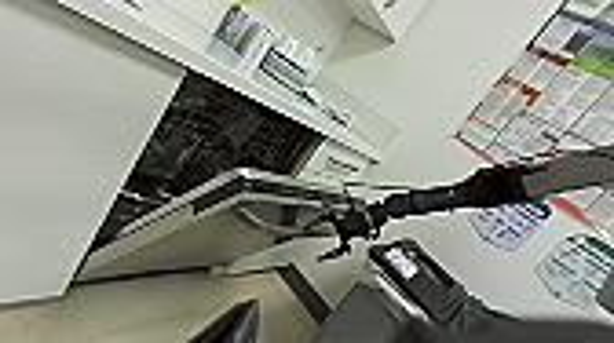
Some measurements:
pixel x=213, y=71 depth value - 0.77m.
proximity winner pixel x=513, y=60 vs pixel x=122, y=242 - Pixel x=122, y=242.
closer one (pixel x=305, y=96, pixel x=104, y=85) - Pixel x=104, y=85.
pixel x=254, y=52 distance from lens - 1.39m.
distance from camera to pixel x=338, y=147 - 1.38m.
